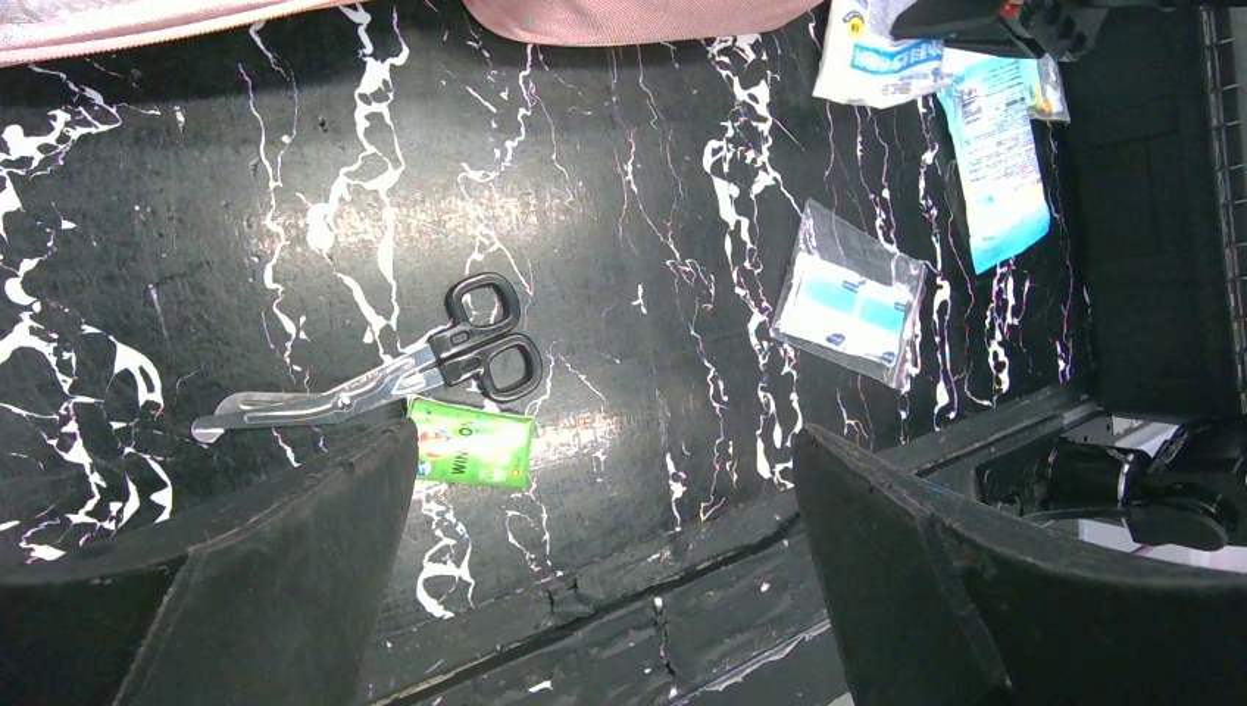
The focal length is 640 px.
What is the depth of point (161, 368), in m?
0.243
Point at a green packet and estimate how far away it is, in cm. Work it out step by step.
Location: (474, 441)
Edge pixels: (464, 481), (472, 409)
Size in the image = √((472 - 464)² + (481 - 409)²) = 72 px
Physical size ≈ 3.2 cm
Depth = focal length × physical size / size in the image = 640 × 3.2 / 72 = 28.4 cm
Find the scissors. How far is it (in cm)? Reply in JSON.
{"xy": [452, 361], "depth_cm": 29.4}
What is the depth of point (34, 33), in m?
0.198
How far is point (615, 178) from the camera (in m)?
0.337
